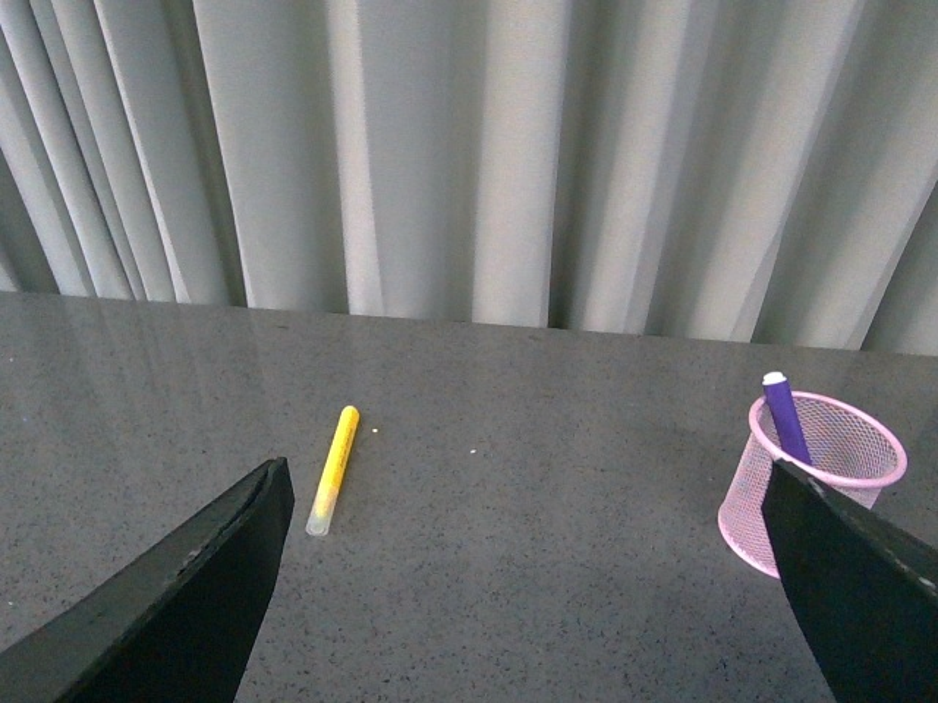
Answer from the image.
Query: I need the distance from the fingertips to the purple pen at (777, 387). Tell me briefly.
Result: About 337 millimeters from the purple pen at (777, 387).
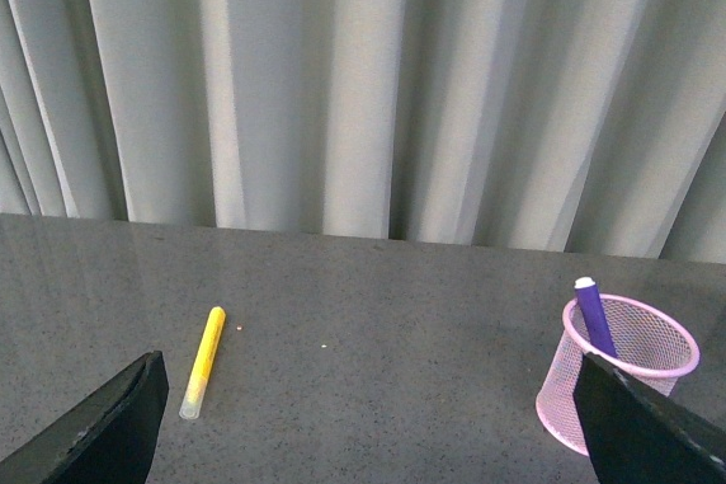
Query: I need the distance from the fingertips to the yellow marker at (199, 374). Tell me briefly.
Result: About 349 millimeters from the yellow marker at (199, 374).
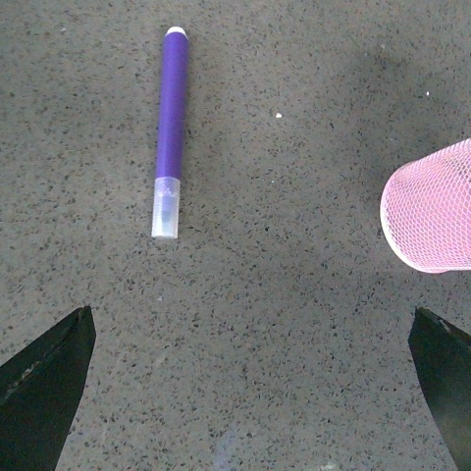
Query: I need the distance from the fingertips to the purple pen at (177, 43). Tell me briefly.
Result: About 196 millimeters from the purple pen at (177, 43).
